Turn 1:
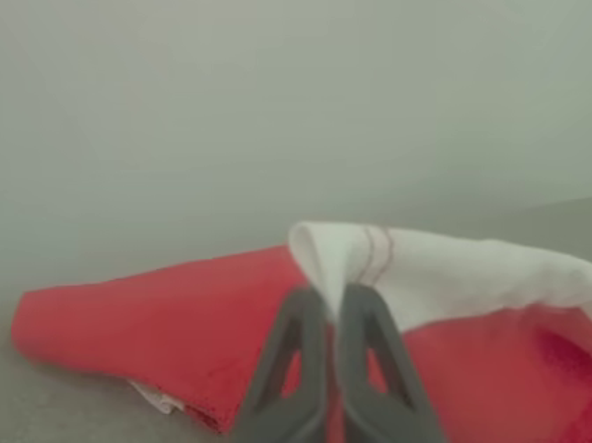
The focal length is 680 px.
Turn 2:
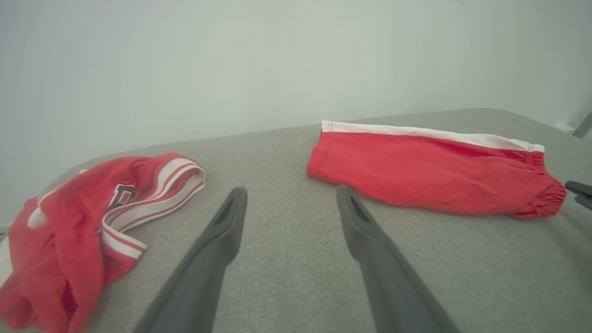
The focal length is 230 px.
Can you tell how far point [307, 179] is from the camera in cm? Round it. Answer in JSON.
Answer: {"value_cm": 32}
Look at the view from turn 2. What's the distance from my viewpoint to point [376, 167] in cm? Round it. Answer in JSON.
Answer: {"value_cm": 31}
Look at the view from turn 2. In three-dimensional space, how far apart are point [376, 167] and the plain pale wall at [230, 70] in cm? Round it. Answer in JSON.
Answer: {"value_cm": 43}
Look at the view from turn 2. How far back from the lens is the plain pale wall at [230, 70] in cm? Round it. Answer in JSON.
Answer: {"value_cm": 54}
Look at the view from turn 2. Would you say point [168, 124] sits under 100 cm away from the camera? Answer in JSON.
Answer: {"value": true}
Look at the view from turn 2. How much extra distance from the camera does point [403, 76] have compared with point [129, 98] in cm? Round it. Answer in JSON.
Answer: {"value_cm": 11}
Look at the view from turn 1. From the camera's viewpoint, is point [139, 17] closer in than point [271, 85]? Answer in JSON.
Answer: {"value": true}
